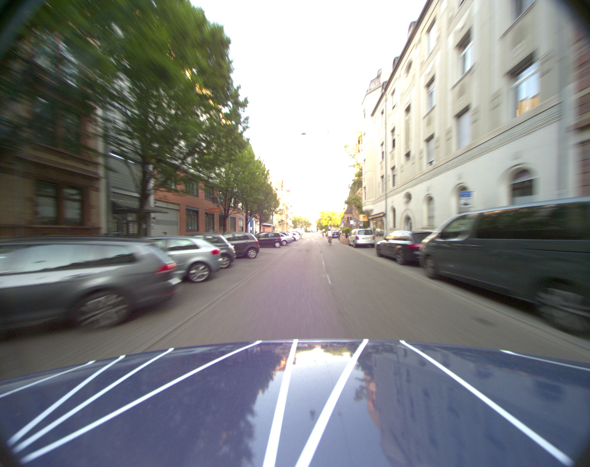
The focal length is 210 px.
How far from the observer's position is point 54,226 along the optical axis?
10.2 m

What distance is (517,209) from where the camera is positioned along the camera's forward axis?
803 centimetres

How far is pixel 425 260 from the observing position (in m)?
6.35

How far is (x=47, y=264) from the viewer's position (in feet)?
9.98

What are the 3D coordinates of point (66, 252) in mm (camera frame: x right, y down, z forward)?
(-3553, 266, 3208)

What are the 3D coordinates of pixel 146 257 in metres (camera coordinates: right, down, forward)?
(-2.72, 0.38, 3.76)

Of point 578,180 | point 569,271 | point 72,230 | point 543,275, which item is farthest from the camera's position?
point 72,230

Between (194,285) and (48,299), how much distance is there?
3.32m

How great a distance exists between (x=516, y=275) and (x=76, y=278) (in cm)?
703

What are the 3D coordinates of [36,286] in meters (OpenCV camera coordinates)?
(-3.63, 0.71, 2.89)

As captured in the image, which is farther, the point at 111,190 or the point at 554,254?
the point at 111,190

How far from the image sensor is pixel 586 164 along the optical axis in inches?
219

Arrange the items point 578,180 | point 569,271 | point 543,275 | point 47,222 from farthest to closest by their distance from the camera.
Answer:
point 47,222
point 578,180
point 543,275
point 569,271

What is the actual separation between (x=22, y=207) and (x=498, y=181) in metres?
20.1

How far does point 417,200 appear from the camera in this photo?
1496cm

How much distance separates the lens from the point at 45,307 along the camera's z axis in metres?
2.90

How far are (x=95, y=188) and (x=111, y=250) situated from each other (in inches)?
481

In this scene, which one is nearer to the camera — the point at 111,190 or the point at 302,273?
the point at 302,273

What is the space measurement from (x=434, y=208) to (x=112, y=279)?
15778 millimetres

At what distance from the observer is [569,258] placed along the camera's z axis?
108 inches

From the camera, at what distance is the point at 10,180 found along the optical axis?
851 centimetres

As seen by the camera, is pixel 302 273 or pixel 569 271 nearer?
pixel 569 271

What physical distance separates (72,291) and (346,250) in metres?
15.8
